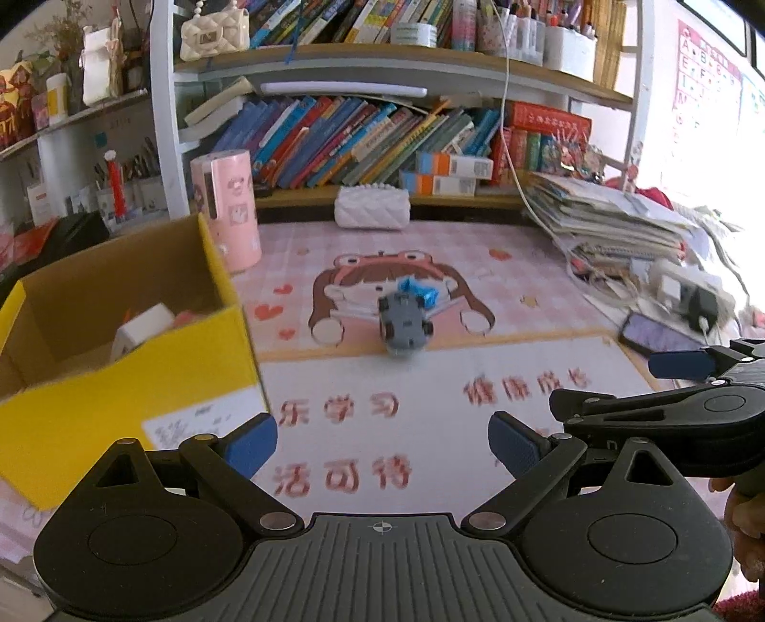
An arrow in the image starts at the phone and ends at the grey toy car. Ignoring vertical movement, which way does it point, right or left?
Left
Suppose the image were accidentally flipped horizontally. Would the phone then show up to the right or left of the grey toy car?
Left
